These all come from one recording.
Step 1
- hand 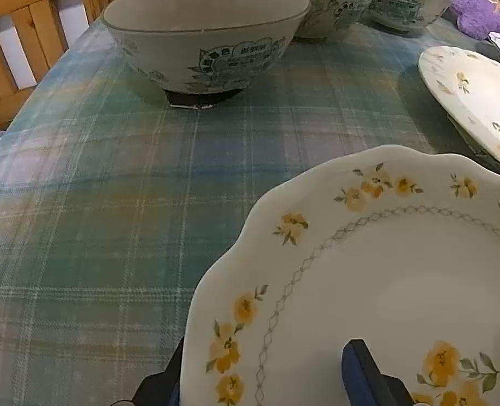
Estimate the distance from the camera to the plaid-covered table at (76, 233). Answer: 15.7cm
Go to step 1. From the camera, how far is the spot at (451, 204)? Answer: 14.5cm
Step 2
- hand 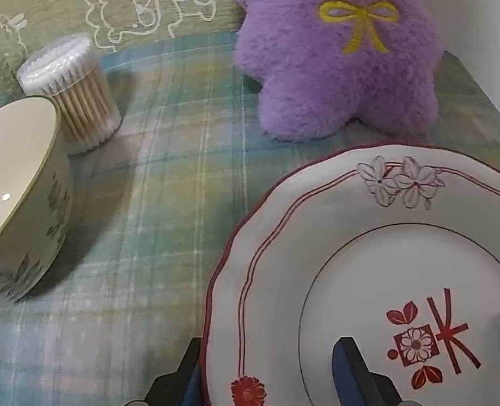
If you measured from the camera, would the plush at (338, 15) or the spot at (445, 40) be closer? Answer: the plush at (338, 15)
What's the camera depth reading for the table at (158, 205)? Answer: 18.1cm
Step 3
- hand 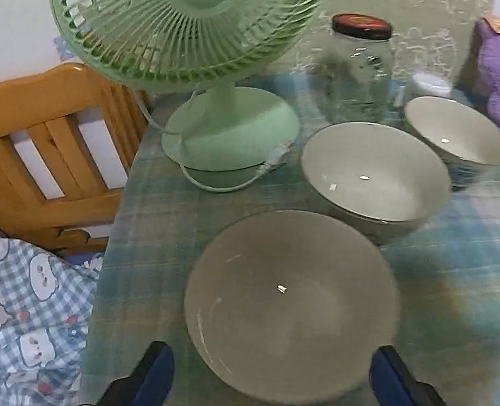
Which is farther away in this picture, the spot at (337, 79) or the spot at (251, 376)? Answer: the spot at (337, 79)
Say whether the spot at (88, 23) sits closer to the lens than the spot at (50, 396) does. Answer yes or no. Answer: yes
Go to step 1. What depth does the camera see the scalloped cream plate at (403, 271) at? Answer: 13.5cm
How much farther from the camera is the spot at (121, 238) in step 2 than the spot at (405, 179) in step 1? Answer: 2.7cm
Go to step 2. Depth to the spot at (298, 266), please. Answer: 12.9cm
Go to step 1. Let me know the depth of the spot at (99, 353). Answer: 12.0cm
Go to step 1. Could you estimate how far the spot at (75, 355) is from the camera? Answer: 11.9cm
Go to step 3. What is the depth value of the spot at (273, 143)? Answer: 37.3cm
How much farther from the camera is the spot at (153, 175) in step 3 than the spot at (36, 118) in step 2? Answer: 23.1cm
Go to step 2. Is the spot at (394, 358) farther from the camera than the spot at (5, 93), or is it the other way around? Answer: the spot at (5, 93)
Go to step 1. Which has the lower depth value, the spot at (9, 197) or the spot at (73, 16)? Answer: the spot at (9, 197)
